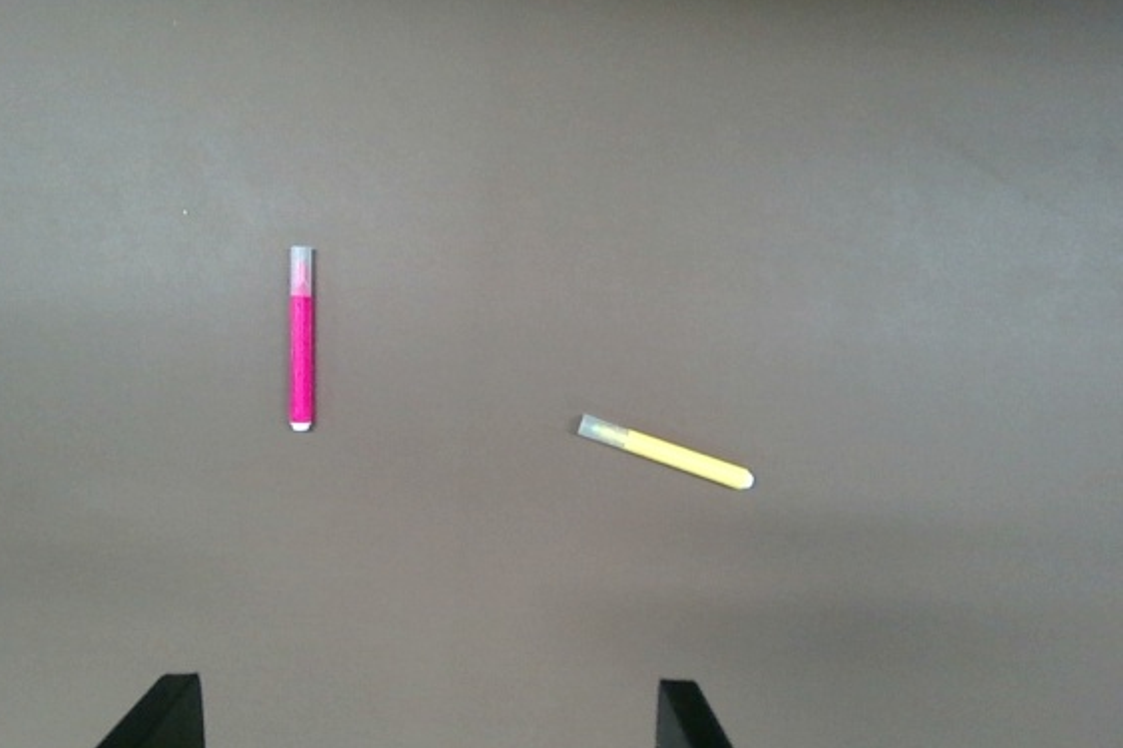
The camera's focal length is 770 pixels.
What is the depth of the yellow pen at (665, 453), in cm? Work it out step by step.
True size ≈ 13.3 cm
Edges: (581, 424), (753, 483)
Size in pixels = √((753 - 581)² + (483 - 424)²) = 182 px
Depth = focal length · true size / size in pixels = 770 · 13.3 / 182 = 56.3 cm
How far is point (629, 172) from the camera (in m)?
0.548
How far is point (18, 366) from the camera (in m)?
0.577
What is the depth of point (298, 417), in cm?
56.5
